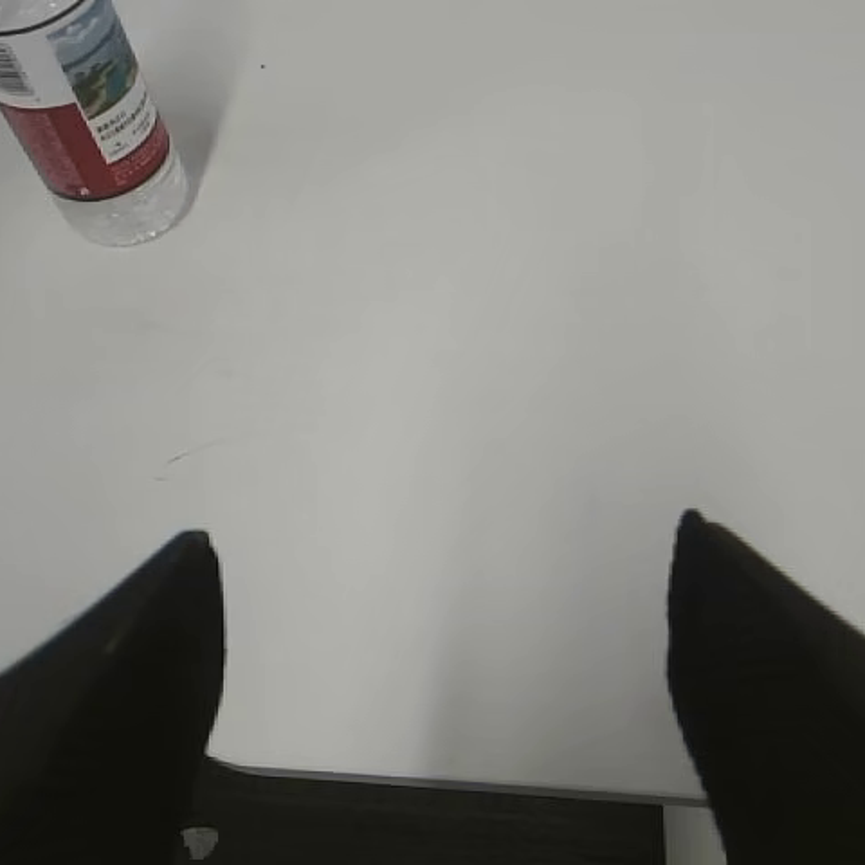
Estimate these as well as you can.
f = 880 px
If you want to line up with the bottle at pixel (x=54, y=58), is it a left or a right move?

Left, no doubt.

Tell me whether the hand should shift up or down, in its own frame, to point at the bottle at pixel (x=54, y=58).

It's up.

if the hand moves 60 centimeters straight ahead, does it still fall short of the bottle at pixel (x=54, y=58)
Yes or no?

No

